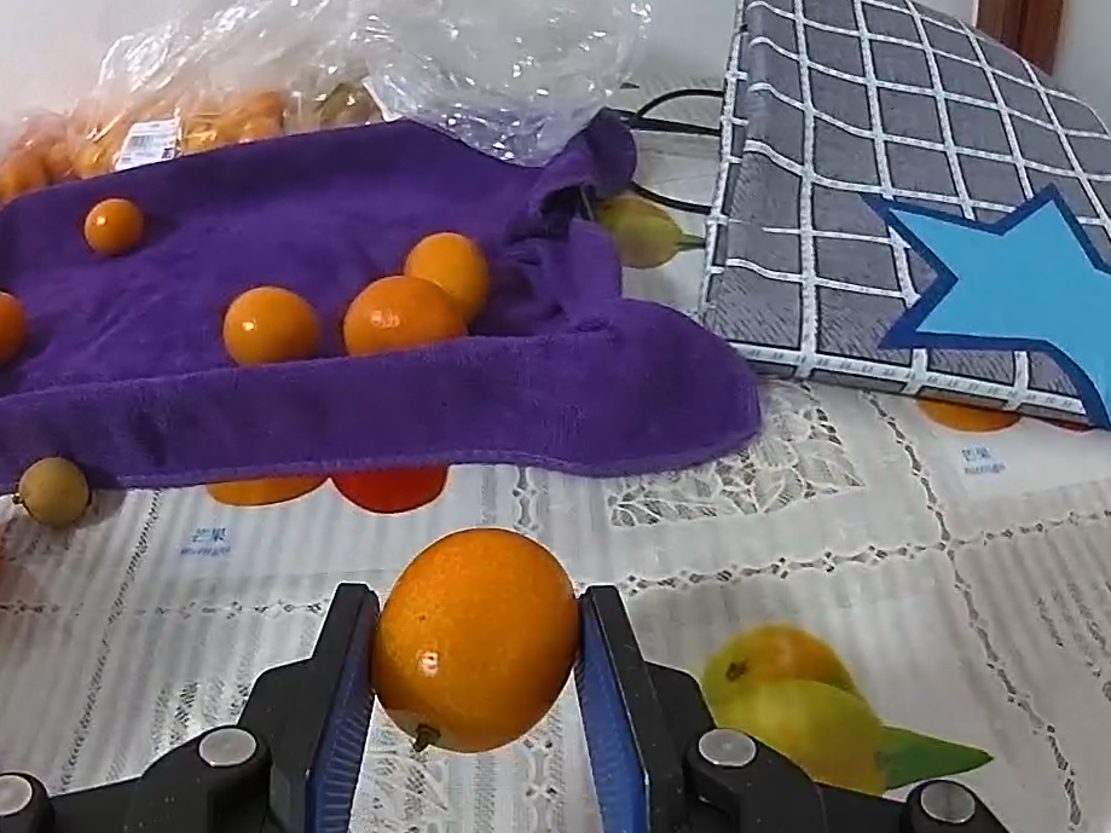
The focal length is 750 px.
Question: Robot gripper fingers open to 1 cm: is the round orange at (478, 634) too wide to fit between them?
A) No
B) Yes
Answer: B) Yes

Question: In the image, does the towel at (579, 377) appear up or down from the round orange at (478, 634)?
A) up
B) down
Answer: A) up

Question: Using the round orange at (478, 634) as the anchor, say whether the blue star at (1022, 279) is right or left of it in the image.
A) right
B) left
Answer: A) right

